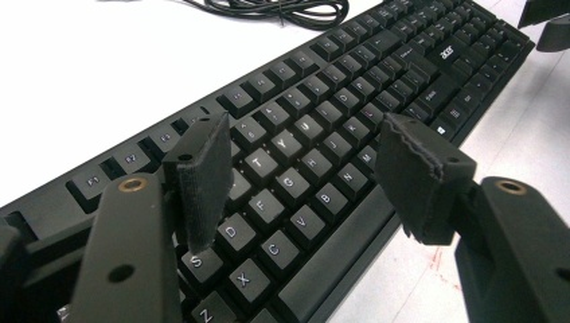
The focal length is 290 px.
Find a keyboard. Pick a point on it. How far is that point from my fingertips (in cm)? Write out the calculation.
Where the fingertips would meet: pixel (297, 148), depth ≈ 10.8 cm
Keyboard: pixel (422, 58), depth ≈ 22.7 cm
Ahead = object depth - fingertip depth = 22.7 - 10.8 = 11.9 cm
Right of the fingertips ≈ 10.3 cm
Down from the fingertips ≈ -7.6 cm
Total distance = √(ahead² + right² + down²) = √(11.9² + 10.3² + (-7.6)²) = 17.5 cm
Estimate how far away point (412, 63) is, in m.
0.22
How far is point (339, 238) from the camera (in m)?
0.14
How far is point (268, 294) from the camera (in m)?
0.12
